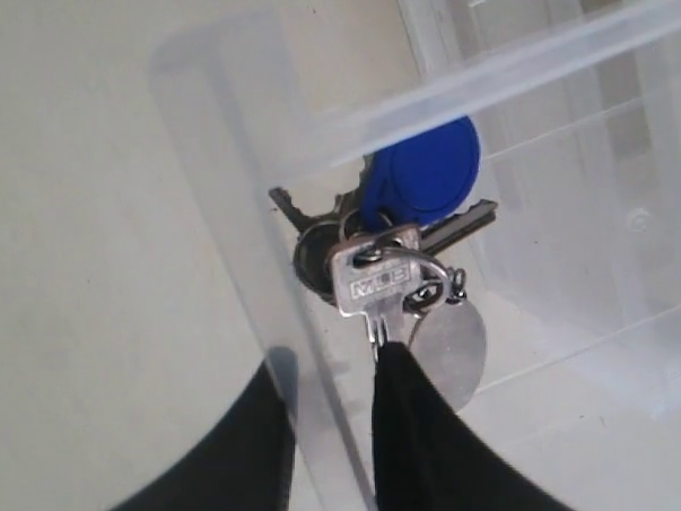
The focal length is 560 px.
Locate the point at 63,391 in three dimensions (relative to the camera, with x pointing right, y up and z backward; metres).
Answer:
(-0.139, -0.068, -0.284)

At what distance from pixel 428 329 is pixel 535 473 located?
0.904 feet

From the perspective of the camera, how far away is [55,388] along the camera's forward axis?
0.929 ft

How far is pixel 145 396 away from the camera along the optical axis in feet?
0.973

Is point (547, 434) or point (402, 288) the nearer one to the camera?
point (402, 288)

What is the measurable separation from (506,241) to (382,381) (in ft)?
0.848

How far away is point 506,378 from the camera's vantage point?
362 millimetres

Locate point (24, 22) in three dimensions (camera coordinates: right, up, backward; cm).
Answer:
(-13.9, 10.3, -24.5)

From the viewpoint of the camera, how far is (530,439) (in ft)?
1.243

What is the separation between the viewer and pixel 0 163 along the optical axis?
10.06 inches

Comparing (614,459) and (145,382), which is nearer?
(145,382)

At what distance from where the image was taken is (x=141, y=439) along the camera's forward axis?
301 mm

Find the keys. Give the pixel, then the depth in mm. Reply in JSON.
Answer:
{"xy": [384, 274], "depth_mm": 145}

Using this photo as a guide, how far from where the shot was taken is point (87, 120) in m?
0.261

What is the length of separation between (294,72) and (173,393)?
180 millimetres

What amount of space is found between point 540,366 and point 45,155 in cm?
31.2

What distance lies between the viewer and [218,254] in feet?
0.959

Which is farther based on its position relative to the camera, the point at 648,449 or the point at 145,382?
the point at 648,449

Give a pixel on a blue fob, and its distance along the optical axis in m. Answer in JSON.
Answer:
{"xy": [424, 172], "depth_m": 0.145}

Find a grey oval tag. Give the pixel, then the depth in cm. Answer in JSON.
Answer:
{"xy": [452, 352], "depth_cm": 17.1}
